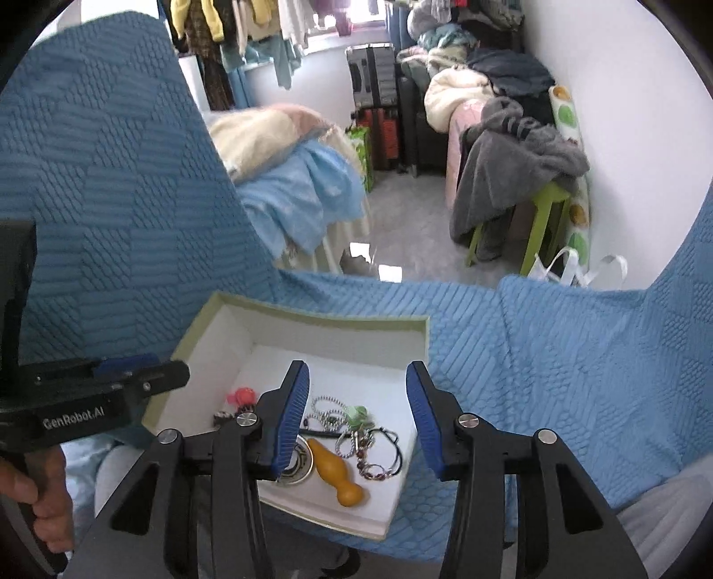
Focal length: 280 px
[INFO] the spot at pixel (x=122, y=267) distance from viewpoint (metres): 0.191
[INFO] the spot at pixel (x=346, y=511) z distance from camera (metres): 0.210
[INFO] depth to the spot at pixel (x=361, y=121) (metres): 1.373
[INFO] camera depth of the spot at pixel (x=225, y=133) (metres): 0.393
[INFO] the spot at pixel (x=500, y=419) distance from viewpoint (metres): 0.247
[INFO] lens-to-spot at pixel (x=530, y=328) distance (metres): 0.311
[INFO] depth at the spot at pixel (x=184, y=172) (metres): 0.250
